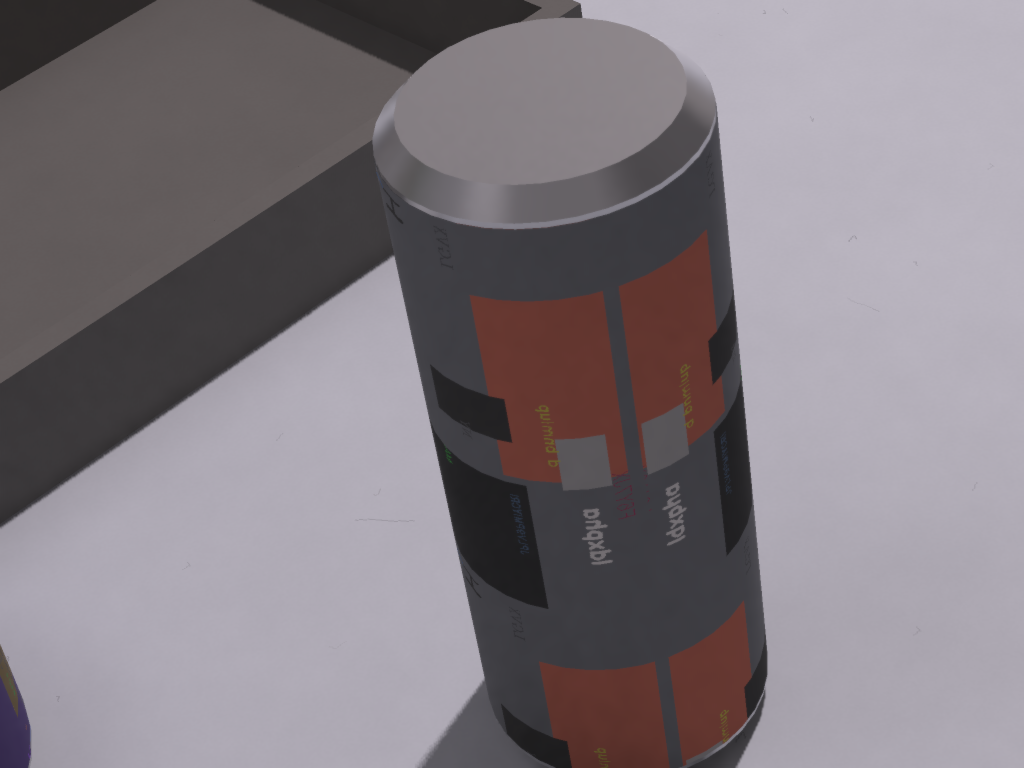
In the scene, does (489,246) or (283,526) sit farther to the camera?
(283,526)

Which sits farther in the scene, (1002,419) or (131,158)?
(131,158)

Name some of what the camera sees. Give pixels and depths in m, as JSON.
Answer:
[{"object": "can", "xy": [583, 384], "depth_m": 0.347}]

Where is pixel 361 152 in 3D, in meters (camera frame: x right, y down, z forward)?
(-0.035, -0.054, 0.524)

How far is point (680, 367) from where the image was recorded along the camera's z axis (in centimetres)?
35.3

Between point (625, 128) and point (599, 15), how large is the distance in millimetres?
287

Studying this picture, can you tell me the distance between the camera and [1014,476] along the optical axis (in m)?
0.459

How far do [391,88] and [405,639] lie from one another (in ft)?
0.643

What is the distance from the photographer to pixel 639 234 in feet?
1.091

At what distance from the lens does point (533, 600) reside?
0.382 meters

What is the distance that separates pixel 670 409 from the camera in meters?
0.356

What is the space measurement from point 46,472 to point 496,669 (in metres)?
0.136

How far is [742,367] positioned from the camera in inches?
19.54

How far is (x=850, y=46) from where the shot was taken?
58.6cm

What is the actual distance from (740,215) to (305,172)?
10.4 centimetres

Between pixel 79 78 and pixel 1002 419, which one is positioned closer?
pixel 1002 419

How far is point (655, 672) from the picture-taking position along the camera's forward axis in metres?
0.390

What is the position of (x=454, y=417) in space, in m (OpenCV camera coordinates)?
(-0.009, 0.005, 0.363)
